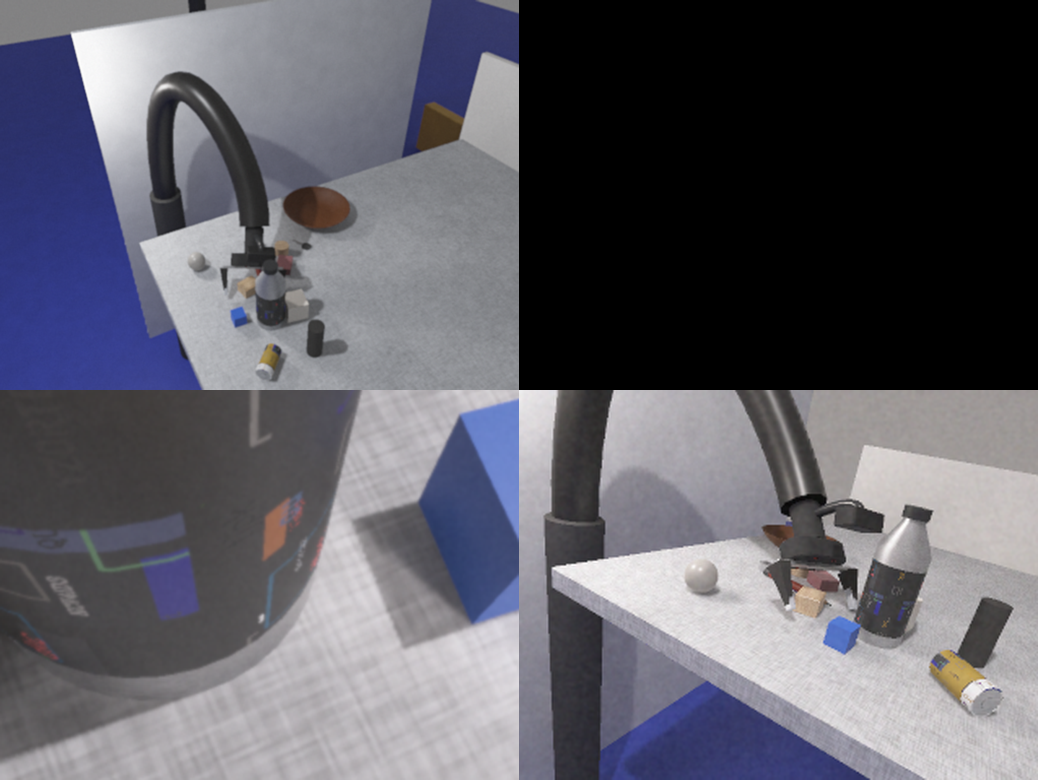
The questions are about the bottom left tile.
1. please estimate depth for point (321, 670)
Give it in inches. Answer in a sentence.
The camera is separated from point (321, 670) by 4.8 inches.
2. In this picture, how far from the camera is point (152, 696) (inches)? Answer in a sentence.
In this image, the depth of point (152, 696) is roughly 4.6 inches.
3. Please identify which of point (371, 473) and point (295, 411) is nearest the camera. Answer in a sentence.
Of the two, point (371, 473) and point (295, 411), the one nearest the camera is point (295, 411).
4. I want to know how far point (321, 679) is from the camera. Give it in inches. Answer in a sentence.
The distance from the camera to point (321, 679) comes out to 4.7 inches.
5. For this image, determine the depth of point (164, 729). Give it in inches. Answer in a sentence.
The z-distance from the camera to point (164, 729) is 4.6 inches.
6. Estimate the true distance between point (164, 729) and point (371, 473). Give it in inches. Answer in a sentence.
The segment joining point (164, 729) and point (371, 473) has a length of 2.6 inches.
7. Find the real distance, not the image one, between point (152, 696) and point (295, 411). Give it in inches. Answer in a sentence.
Measured in 3D, the distance from point (152, 696) to point (295, 411) is 2.8 inches.
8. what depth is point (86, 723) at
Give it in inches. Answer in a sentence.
The z-distance from the camera to point (86, 723) is 4.6 inches.
